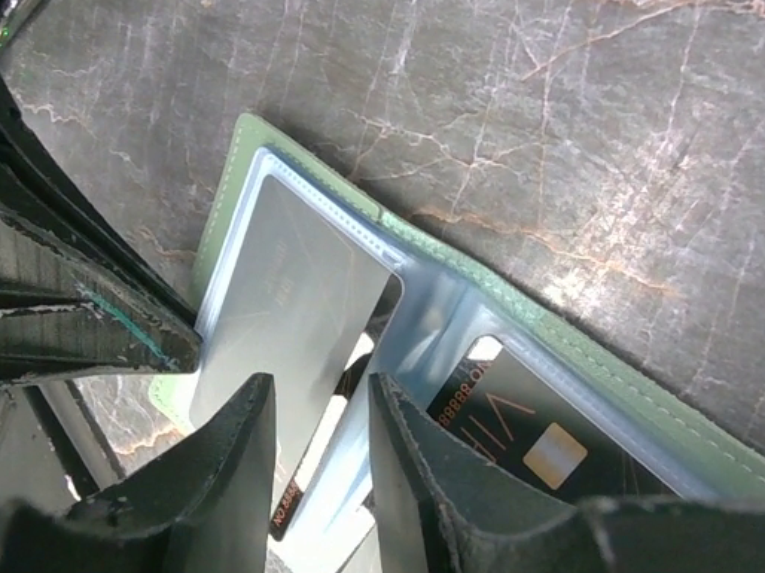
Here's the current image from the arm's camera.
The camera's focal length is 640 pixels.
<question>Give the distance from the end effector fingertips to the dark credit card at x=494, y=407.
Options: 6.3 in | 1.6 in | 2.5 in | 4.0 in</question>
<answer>1.6 in</answer>
